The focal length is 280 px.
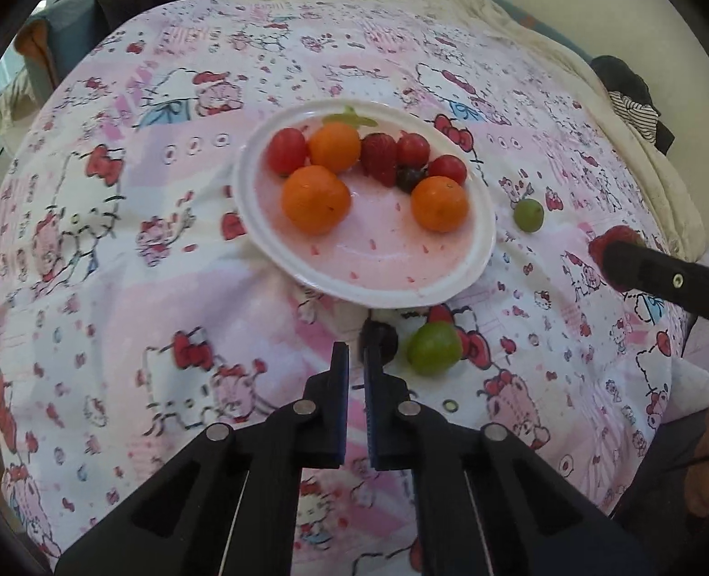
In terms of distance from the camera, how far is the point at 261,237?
0.15m

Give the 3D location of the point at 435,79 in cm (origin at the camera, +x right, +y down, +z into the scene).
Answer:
(10.9, -28.0, 29.0)

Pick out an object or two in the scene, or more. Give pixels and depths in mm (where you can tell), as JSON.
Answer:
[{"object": "dark grape", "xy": [383, 338]}, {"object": "green grape", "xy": [433, 349], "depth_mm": 149}, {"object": "white plate", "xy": [482, 244], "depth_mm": 190}]

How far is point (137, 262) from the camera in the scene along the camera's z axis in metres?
0.13

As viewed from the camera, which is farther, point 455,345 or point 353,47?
point 353,47

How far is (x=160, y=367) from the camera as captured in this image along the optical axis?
0.378 feet

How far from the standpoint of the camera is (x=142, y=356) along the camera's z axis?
11.4cm

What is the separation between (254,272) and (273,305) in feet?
0.07

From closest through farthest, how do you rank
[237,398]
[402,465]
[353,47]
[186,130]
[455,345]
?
[402,465] → [237,398] → [455,345] → [186,130] → [353,47]

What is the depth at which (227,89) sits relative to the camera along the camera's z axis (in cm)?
19.3

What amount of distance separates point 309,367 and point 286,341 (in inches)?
0.76

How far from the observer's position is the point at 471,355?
171 mm

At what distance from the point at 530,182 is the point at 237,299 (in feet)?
1.01

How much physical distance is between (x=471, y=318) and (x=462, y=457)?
0.14 meters

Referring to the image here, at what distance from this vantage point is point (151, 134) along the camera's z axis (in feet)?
0.52

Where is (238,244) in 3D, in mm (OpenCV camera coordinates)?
(-69, -26, 156)

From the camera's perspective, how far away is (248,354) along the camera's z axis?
13.7 cm

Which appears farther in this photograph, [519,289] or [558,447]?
[519,289]
